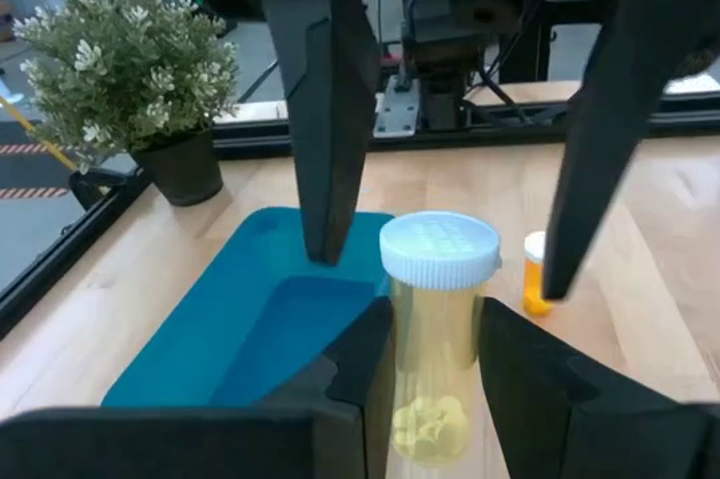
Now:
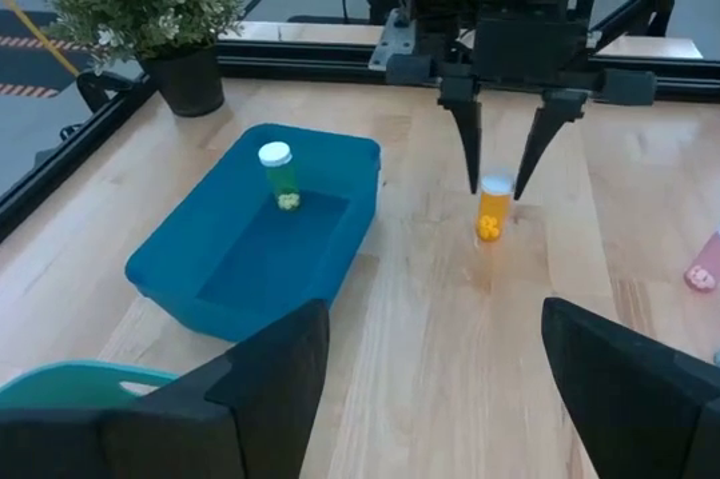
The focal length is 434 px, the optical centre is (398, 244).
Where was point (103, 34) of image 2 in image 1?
[88, 130]
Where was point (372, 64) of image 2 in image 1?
[376, 132]
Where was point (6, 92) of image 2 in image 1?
[18, 196]
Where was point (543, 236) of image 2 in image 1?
[603, 305]
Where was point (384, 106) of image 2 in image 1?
[394, 173]
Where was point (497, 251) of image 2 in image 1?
[554, 328]
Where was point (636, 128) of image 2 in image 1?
[675, 168]
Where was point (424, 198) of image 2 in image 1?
hidden
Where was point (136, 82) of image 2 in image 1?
[130, 175]
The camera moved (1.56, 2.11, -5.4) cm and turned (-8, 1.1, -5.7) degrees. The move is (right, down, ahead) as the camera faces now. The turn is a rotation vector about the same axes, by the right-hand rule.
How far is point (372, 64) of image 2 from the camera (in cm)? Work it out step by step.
Same point in image 1: (376, 132)
Lens distortion: small
Without the rotation = (376, 132) rotated by (8, -1.1, 5.7) degrees = (381, 62)
Disparity in x = 381 - 372 = 9 px, too small to triangulate
Estimated depth ≈ 54.6 cm
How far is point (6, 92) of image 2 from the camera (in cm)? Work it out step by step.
Same point in image 1: (18, 196)
Lens distortion: small
Without the rotation = (18, 196) rotated by (8, -1.1, 5.7) degrees = (0, 92)
Disparity in x = 0 - 6 = -6 px, too small to triangulate
Estimated depth ≈ 228.4 cm
